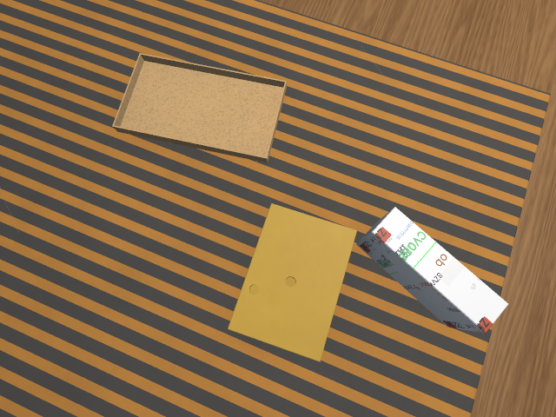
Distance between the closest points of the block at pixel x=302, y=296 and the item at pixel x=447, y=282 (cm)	0.9
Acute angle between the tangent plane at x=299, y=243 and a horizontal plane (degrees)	0
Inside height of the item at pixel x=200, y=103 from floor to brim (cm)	1.2
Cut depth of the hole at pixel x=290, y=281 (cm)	0.9
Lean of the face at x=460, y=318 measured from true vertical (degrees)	0
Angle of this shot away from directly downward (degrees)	14
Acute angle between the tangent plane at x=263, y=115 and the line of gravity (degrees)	90
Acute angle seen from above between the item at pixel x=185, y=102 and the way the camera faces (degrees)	73
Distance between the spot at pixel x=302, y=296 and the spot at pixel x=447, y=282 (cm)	12.7
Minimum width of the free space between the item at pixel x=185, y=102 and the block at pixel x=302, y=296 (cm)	6.2
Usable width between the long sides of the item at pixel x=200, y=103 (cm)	9.9
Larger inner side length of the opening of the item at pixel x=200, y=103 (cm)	18.3
